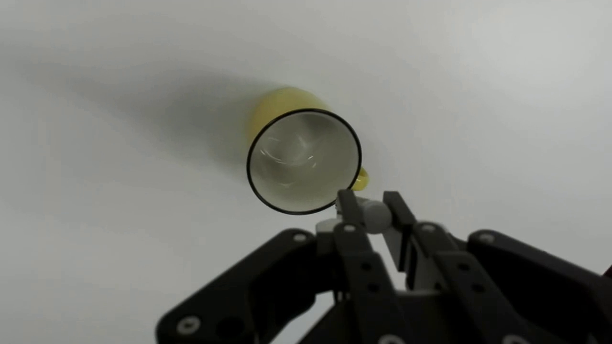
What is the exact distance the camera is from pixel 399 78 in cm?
36.1

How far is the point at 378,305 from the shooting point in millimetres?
82

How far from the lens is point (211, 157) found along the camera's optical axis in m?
0.360

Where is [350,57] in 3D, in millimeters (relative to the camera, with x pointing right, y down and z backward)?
(41, -113, -340)

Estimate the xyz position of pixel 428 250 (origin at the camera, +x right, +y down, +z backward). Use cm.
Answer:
(4.0, 2.5, -11.5)

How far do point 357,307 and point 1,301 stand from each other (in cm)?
47.9

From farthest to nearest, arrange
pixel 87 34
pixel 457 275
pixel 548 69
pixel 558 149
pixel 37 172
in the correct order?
pixel 558 149 → pixel 548 69 → pixel 37 172 → pixel 87 34 → pixel 457 275

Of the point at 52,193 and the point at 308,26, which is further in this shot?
the point at 52,193

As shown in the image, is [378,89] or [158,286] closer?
[378,89]

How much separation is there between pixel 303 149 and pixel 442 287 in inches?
10.16

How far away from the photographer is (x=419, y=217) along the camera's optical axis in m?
0.456

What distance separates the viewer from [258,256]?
0.362 feet

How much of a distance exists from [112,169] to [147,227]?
7.5 cm

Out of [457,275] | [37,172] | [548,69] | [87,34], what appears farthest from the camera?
[548,69]

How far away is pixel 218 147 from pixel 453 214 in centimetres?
31.4

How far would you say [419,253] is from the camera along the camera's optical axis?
4.77 inches

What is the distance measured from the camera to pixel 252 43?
1.038ft

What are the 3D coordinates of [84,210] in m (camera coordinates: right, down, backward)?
(-0.228, 0.037, -0.359)

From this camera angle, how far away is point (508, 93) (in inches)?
15.63

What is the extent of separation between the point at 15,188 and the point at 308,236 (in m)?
0.350

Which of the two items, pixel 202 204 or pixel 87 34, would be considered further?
pixel 202 204

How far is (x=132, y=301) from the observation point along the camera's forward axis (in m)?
0.426

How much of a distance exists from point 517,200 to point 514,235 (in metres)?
0.065
